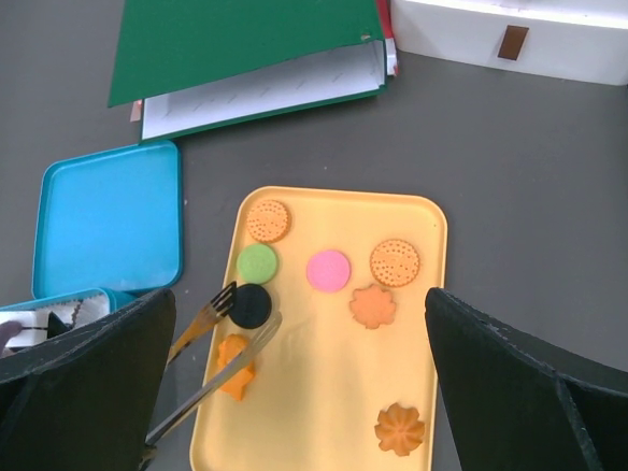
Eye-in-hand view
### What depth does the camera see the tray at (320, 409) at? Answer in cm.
39.7 cm.

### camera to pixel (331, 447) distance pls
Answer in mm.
386 mm.

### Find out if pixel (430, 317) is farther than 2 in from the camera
Yes.

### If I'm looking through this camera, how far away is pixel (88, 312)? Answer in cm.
45.0 cm.

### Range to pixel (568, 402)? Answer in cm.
6.9 cm.

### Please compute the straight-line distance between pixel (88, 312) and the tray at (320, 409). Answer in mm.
269 mm.

